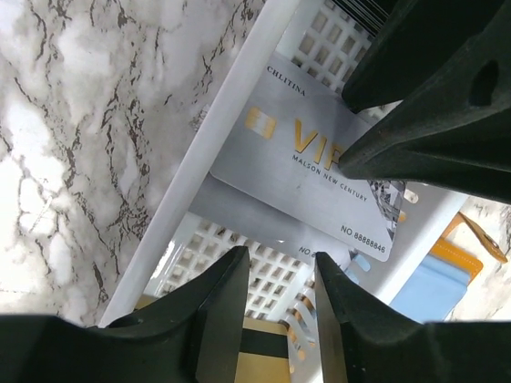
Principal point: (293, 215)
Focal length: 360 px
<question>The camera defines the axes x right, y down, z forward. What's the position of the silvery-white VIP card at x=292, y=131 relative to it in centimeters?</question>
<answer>0.0, -3.3, 14.0</answer>
